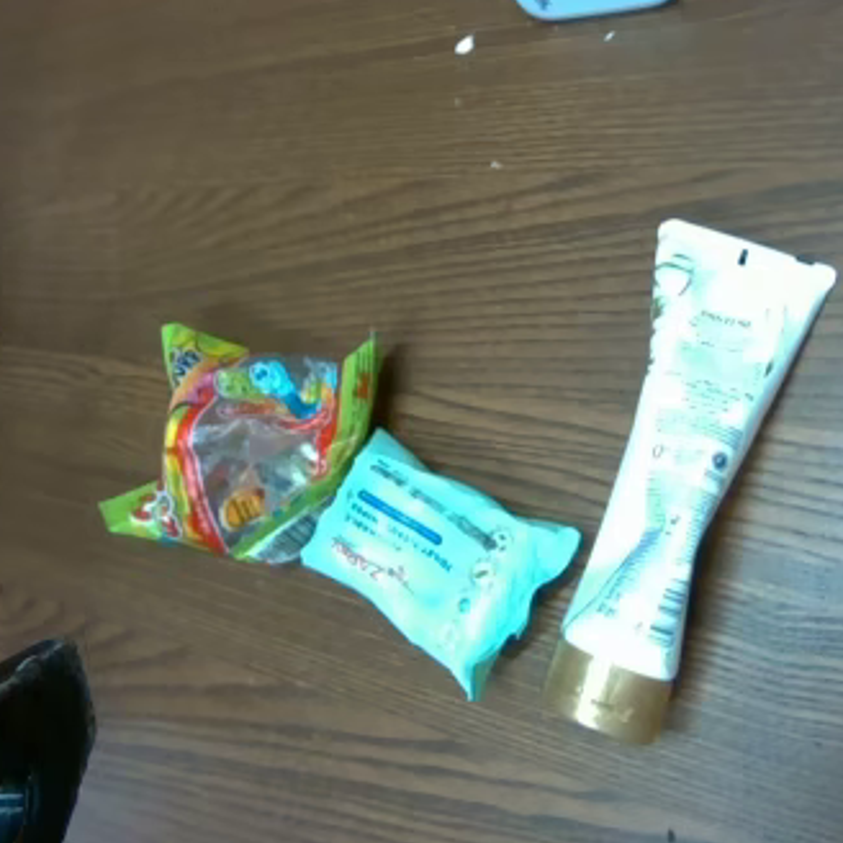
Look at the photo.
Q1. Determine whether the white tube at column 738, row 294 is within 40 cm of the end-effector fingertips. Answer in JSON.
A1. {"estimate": true}

